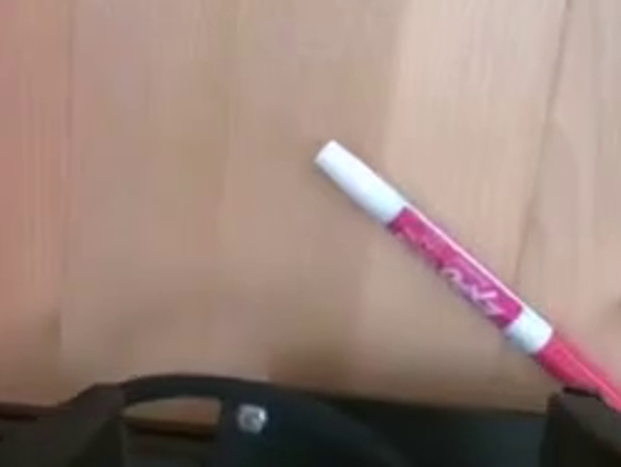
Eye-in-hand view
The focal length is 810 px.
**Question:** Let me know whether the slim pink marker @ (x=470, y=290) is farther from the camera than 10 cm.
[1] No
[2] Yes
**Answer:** 2

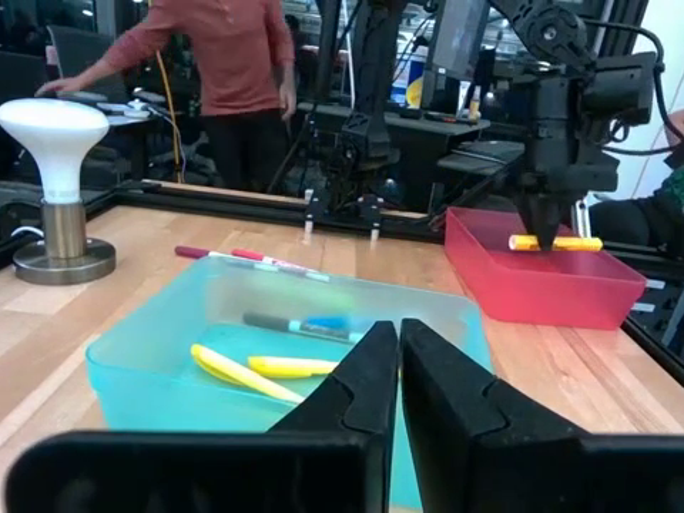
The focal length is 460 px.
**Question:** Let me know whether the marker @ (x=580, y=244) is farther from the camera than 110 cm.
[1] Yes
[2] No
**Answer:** 2

